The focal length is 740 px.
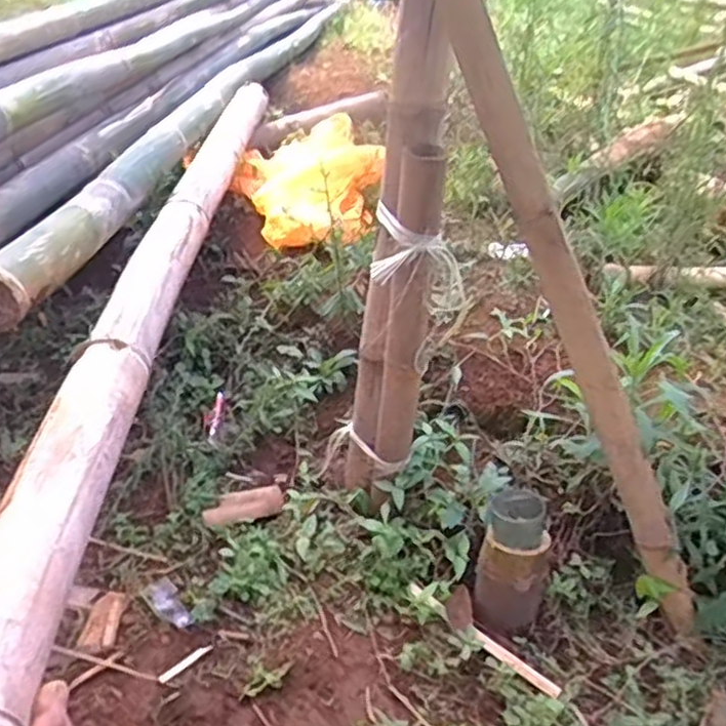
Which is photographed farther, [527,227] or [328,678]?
[328,678]

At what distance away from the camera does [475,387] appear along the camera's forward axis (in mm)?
1280

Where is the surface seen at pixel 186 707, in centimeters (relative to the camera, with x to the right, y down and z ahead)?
(-20.7, 40.2, 87.9)

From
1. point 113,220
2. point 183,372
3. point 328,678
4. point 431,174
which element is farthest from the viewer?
point 183,372

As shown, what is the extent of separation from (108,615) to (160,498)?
0.740 ft

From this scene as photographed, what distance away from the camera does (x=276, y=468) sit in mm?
1256

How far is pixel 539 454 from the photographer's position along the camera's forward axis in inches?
44.23

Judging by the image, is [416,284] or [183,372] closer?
[416,284]

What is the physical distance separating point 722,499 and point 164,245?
3.111ft

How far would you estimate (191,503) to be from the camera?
1.138 metres

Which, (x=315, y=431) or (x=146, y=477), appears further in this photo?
(x=315, y=431)

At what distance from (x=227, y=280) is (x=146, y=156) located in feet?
0.944

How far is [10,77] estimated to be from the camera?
1.926m

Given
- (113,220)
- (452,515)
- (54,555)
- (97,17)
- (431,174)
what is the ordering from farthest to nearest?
(97,17), (113,220), (452,515), (431,174), (54,555)

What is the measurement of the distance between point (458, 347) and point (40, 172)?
944 millimetres

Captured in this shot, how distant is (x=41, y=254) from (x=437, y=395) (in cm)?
65.7

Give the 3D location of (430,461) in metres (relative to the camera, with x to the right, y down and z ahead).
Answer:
(0.105, 0.154, 1.164)

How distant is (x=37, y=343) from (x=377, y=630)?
3.182ft

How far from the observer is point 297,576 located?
105.7cm

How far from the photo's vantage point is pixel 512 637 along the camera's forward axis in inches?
39.37

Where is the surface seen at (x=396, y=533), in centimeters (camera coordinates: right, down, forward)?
(4.7, 23.9, 104.7)

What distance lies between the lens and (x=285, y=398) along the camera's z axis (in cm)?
131.0

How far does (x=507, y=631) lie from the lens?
1.008 metres
